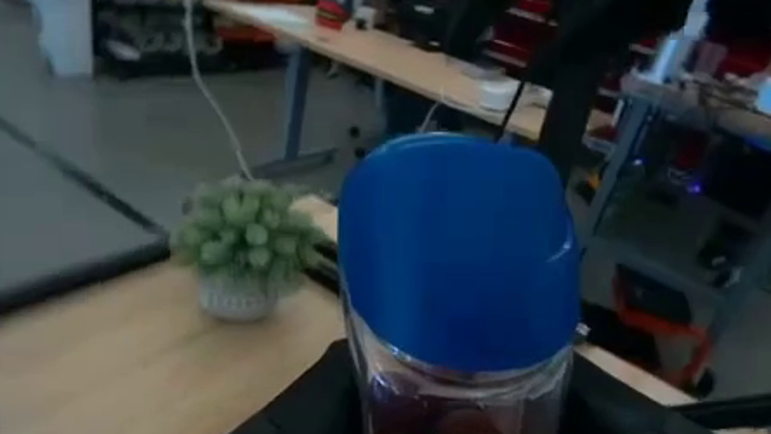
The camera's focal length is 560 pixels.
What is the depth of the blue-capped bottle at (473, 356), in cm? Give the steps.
Real size ~ 3.2 cm
Endpoints: (357, 361), (572, 353)
Size in the image = sqrt((572 - 357)**2 + (361 - 353)**2) = 215 px
Distance = focal length * real size / size in the image = 560 * 3.2 / 215 = 8.3 cm
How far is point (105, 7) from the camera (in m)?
3.871
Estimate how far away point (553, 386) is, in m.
0.082
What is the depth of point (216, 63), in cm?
434.4
